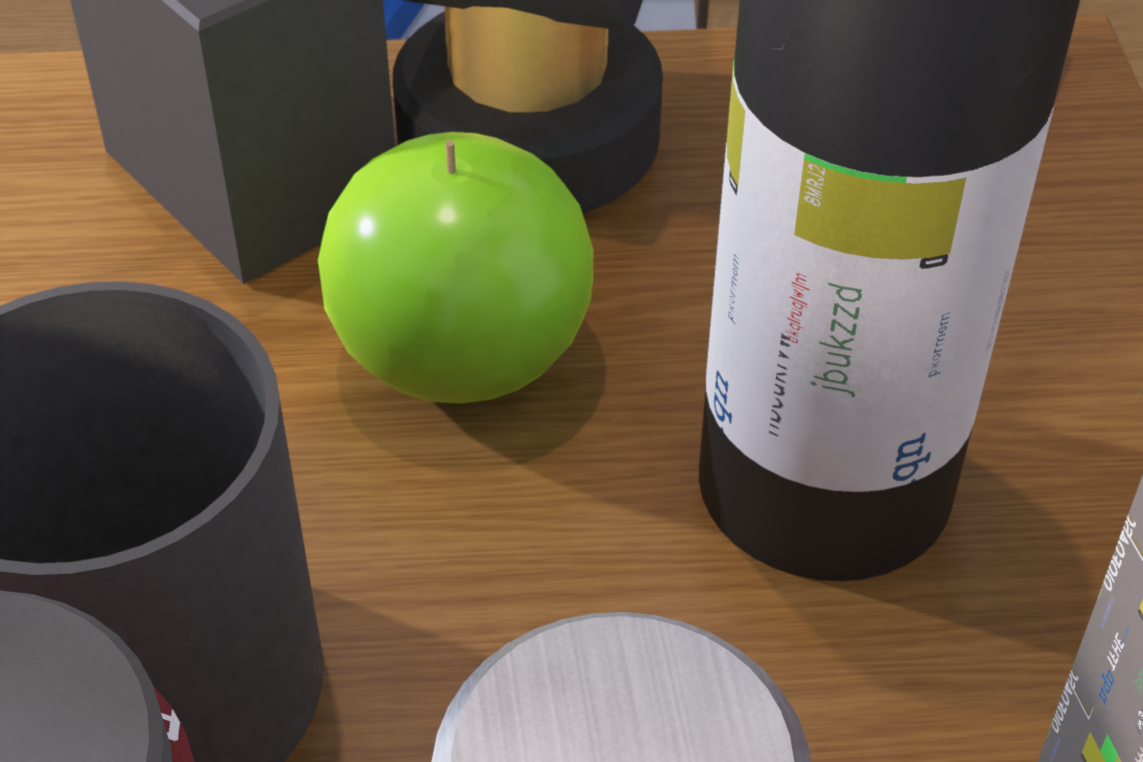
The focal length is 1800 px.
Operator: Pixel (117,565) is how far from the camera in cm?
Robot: about 38.1 cm
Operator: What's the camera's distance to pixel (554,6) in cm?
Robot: about 56.1 cm
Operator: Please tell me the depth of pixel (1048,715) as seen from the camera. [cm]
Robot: about 48.1 cm
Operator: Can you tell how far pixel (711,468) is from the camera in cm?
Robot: about 51.6 cm
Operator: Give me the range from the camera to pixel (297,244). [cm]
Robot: about 59.8 cm
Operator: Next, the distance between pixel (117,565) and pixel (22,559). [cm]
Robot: about 11.5 cm
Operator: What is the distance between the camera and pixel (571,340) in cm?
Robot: about 54.0 cm
